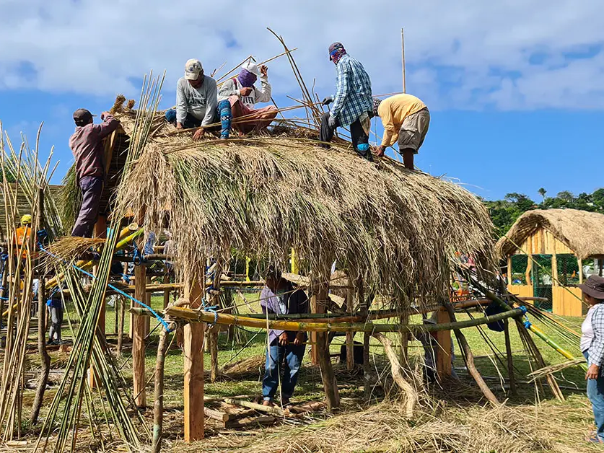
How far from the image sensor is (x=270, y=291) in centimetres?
727

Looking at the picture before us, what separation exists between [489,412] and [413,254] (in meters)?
1.77

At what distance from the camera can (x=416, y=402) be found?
622 centimetres

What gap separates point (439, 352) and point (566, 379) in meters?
2.01

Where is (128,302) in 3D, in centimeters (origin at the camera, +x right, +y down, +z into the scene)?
(-386, 169, 1420)

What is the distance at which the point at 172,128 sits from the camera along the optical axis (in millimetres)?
7759

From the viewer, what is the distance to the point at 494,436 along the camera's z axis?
18.8ft

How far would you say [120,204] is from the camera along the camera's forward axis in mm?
5901

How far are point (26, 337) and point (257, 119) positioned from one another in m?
3.54

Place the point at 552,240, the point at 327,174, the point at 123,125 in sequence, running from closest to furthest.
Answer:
the point at 327,174 → the point at 123,125 → the point at 552,240

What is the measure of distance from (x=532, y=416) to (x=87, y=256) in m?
4.87

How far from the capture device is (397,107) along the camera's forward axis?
26.7 ft

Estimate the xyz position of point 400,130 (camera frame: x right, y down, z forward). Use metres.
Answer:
(1.22, -1.20, 8.03)

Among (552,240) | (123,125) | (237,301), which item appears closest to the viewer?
(123,125)

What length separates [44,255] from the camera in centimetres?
638

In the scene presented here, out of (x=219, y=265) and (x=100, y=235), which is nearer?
(x=219, y=265)

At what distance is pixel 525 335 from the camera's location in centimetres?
796

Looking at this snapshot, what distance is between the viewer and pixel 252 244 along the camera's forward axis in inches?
234

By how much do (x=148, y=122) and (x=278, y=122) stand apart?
93.1 inches

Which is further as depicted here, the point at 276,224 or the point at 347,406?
the point at 347,406

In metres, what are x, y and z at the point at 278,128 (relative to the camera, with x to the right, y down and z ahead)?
(-0.30, -1.28, 8.37)

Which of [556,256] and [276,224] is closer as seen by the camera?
[276,224]

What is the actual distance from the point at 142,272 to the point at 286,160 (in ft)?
7.52
